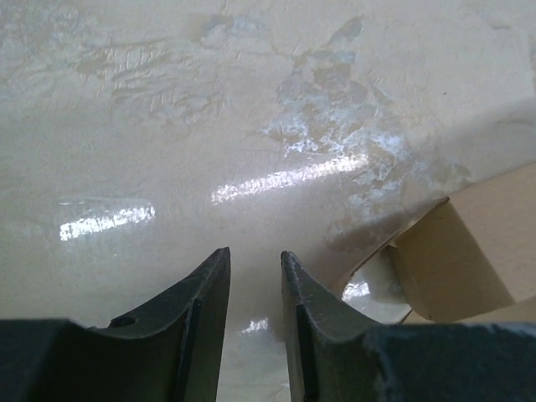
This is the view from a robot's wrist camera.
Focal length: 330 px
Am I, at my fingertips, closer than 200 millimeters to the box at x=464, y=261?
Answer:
yep
